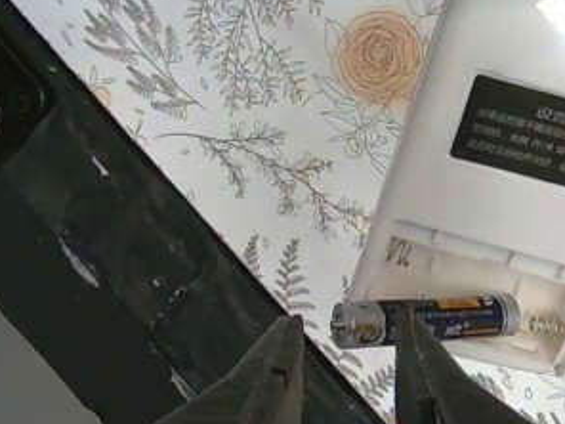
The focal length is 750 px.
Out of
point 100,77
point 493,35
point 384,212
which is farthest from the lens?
point 100,77

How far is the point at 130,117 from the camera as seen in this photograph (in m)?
0.371

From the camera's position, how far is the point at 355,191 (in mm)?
341

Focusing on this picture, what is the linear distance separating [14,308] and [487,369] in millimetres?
248

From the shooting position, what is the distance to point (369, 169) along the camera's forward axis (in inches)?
13.27

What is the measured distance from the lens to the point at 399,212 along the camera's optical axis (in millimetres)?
149

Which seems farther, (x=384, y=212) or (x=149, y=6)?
(x=149, y=6)

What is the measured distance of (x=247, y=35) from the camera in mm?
347

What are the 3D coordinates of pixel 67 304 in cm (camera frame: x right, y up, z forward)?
(-11.0, -4.8, 39.9)

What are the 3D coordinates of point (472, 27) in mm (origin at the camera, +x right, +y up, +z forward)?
(33, 32, 128)

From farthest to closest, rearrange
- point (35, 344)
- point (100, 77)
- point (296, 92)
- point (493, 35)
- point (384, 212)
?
point (35, 344) → point (100, 77) → point (296, 92) → point (384, 212) → point (493, 35)

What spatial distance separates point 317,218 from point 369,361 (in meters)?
0.072

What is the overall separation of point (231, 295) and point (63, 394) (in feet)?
0.372

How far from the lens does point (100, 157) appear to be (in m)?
0.384

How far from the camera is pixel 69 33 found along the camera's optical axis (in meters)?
0.375

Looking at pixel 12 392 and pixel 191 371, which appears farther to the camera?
pixel 12 392

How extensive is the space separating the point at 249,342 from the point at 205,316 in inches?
1.02

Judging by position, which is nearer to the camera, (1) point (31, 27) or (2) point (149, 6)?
(2) point (149, 6)

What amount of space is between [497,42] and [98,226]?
0.292m

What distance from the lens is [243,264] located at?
0.367m

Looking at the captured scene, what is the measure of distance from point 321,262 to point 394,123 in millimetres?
73

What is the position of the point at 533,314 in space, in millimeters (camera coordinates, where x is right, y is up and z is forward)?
(56, -23, 162)

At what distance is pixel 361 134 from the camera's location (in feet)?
1.103
